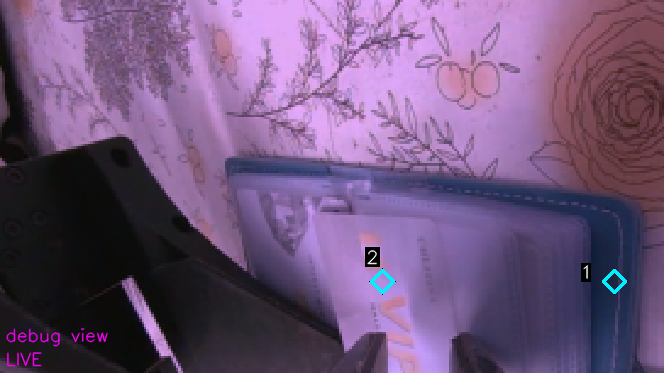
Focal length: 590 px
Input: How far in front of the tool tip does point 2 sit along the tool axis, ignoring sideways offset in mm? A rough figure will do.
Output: 23
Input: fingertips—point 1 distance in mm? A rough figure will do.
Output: 51
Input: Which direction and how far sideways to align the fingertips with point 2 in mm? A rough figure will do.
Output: 10 left
